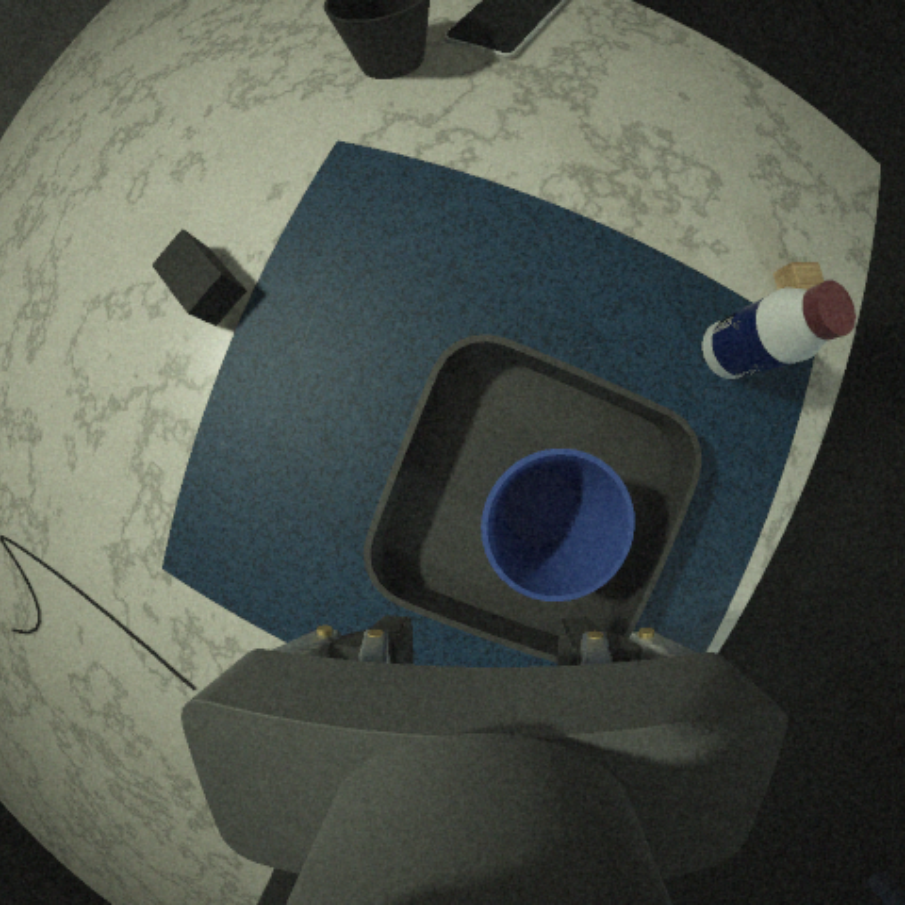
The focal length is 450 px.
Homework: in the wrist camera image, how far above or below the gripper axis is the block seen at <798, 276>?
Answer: 19.6cm up
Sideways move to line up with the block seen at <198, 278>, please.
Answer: 20.1cm to the left
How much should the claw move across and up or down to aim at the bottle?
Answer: 16.1cm to the right, 12.9cm up
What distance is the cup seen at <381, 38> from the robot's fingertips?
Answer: 39.7cm
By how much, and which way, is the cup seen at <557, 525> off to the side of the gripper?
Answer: 4.6cm to the right
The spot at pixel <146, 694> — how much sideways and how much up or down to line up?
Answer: 32.2cm to the left, 16.7cm down
